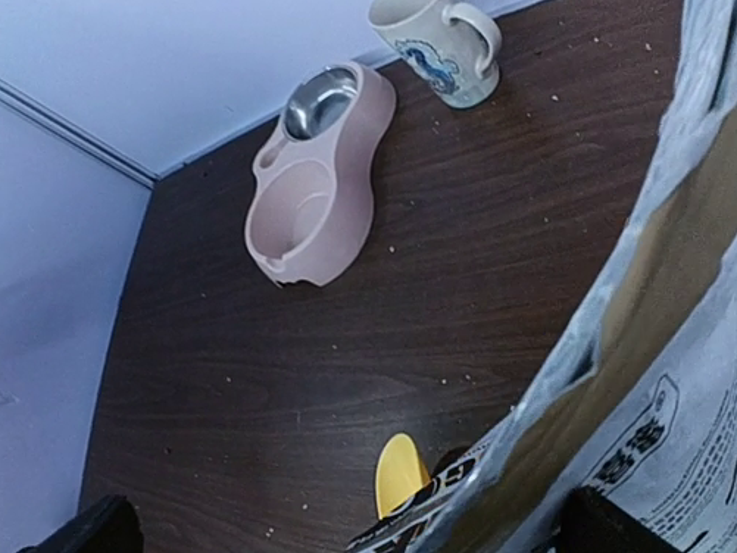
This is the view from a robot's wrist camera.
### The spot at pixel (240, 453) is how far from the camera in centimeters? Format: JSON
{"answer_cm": 51.5}

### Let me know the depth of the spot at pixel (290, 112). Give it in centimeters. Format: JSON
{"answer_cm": 62.8}

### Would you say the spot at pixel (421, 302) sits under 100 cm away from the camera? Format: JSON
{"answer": true}

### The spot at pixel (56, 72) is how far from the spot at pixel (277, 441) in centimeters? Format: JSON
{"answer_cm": 72.2}

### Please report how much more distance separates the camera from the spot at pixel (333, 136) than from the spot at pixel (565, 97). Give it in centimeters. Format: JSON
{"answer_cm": 10.4}

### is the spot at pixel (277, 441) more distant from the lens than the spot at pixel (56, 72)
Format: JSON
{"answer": false}

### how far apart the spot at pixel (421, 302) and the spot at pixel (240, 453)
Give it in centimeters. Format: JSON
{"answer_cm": 26.1}

